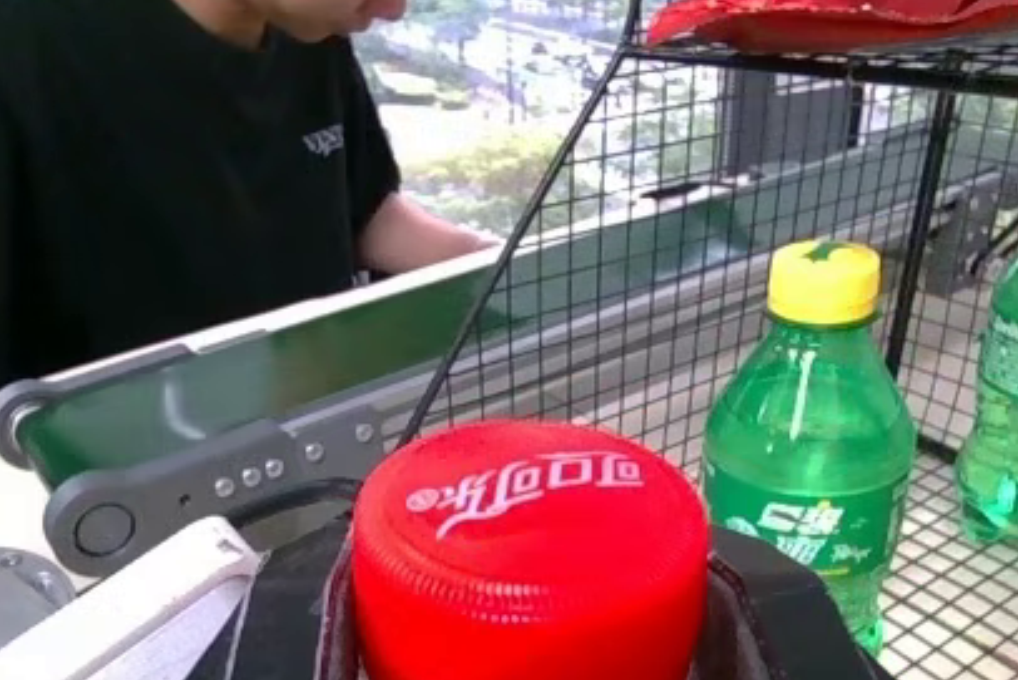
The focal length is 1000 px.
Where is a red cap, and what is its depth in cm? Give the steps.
Location: (527, 583)
Opposite edges: (352, 601), (699, 628)
Size in the image = sqrt((699 - 352)^2 + (628 - 601)^2) = 348 px
Physical size ≈ 2.5 cm
Depth = focal length * physical size / size in the image = 1000 * 2.5 / 348 = 7.2 cm
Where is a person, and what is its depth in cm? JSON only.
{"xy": [68, 169], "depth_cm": 69.0}
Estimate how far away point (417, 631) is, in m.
0.069
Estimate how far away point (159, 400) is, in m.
0.438
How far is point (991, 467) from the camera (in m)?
0.380
